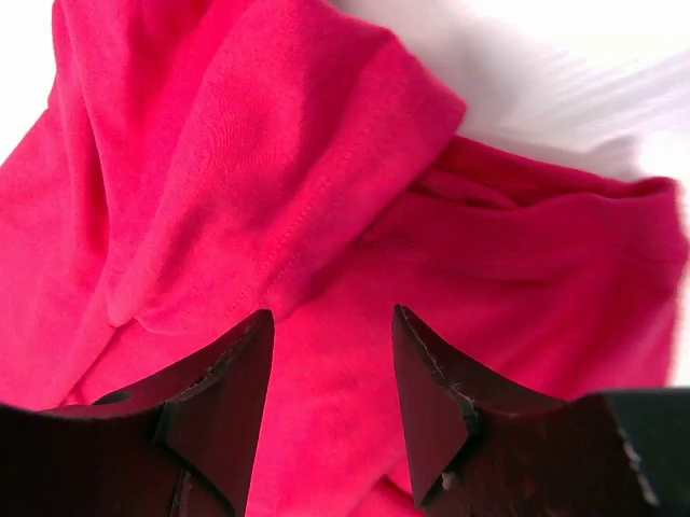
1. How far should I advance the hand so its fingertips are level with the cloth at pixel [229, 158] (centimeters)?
2.2
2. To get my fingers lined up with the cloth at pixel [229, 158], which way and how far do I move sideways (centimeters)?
left 2.9
